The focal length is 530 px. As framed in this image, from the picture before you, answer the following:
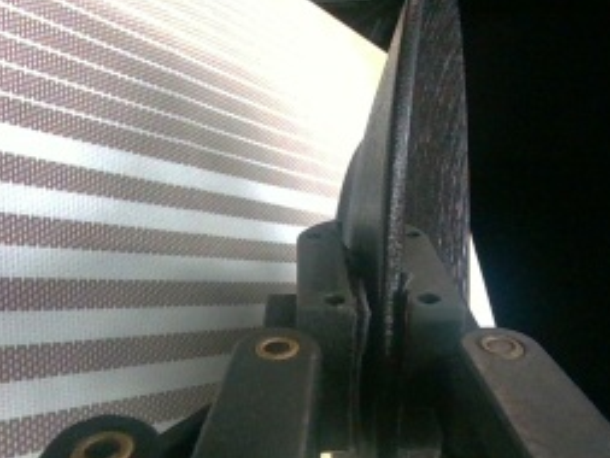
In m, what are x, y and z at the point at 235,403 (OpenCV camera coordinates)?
(-0.008, 0.021, 0.062)

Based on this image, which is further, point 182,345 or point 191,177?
point 191,177

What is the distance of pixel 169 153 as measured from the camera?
0.807ft

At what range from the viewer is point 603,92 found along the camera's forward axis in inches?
40.92

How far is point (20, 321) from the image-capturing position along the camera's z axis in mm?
170

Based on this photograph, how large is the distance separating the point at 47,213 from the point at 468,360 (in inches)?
6.56

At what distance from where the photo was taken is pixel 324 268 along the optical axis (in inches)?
3.81

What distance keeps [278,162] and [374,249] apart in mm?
226

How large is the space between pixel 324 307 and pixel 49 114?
16.6 centimetres

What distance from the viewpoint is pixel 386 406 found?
0.271 feet

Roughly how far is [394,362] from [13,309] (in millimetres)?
139

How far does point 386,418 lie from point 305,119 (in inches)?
11.29

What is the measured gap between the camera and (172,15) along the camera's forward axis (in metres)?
0.278

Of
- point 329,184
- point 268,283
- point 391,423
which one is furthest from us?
point 329,184

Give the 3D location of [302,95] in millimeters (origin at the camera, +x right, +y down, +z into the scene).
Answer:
(-2, -90, 358)

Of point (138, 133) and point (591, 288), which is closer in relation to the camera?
point (138, 133)

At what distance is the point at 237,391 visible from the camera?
0.212ft

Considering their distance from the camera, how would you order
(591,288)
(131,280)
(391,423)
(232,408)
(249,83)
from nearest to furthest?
1. (232,408)
2. (391,423)
3. (131,280)
4. (249,83)
5. (591,288)

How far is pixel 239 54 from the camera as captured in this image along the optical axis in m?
0.316

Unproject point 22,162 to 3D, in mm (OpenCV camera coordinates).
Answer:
(-101, -24, 188)

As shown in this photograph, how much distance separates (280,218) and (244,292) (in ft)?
0.187

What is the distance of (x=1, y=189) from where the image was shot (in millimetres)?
179

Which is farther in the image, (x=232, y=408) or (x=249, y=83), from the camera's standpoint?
(x=249, y=83)
